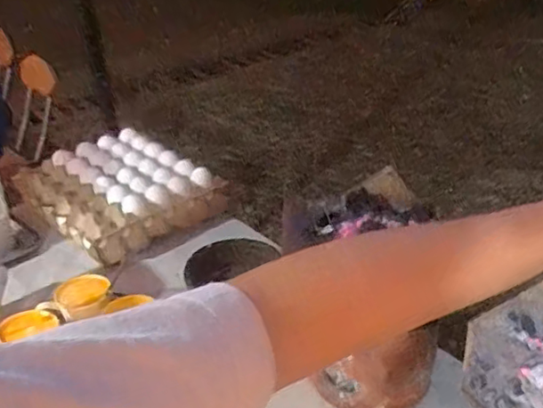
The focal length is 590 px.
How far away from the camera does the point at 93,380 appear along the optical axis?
0.792ft

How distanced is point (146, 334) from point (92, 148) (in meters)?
1.061

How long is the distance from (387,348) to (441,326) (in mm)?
72

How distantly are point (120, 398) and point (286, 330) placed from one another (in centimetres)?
9.8

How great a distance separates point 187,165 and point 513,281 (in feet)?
3.032

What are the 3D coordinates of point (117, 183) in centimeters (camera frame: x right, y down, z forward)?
(-28.2, -3.0, 114.8)

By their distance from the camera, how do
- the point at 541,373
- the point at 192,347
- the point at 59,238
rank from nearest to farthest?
the point at 192,347 → the point at 541,373 → the point at 59,238

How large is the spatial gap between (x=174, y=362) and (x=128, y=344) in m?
0.022

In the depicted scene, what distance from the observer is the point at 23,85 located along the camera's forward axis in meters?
2.242

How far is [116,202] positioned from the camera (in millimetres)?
1117

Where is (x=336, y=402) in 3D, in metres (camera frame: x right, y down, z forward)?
(0.090, 0.274, 0.786)

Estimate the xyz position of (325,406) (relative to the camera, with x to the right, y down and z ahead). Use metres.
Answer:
(0.074, 0.281, 0.787)

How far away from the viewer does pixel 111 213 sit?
1106 millimetres

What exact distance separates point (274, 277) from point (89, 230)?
2.683 feet

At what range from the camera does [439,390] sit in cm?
78.3

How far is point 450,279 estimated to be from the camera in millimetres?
333

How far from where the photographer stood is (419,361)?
2.332 feet

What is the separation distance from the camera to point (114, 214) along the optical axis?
1104mm

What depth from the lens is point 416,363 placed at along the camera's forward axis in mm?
713

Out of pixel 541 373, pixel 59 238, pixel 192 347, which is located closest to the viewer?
pixel 192 347

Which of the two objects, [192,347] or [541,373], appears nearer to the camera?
[192,347]

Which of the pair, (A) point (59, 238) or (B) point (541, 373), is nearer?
(B) point (541, 373)
